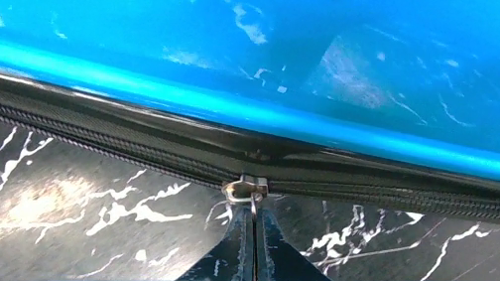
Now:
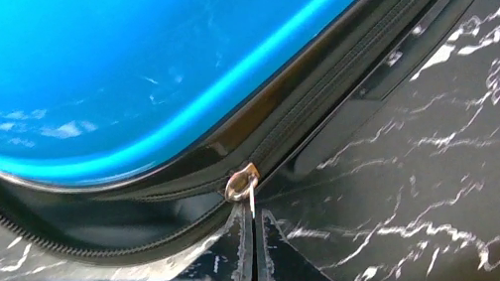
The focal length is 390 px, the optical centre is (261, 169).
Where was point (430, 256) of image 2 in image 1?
out of view
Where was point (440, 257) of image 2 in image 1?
out of view
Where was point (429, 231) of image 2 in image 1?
out of view
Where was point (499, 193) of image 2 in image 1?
out of view
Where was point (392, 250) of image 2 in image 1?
out of view
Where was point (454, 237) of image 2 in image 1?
out of view
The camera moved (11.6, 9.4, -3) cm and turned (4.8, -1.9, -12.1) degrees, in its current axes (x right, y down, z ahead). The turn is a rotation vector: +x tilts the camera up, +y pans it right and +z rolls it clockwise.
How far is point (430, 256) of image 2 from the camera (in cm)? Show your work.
In image 1: out of view, so can't triangulate
Depth by eye ≈ 26.5 cm
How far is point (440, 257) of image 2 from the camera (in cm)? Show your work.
In image 1: out of view, so can't triangulate
Depth by eye ≈ 26.5 cm
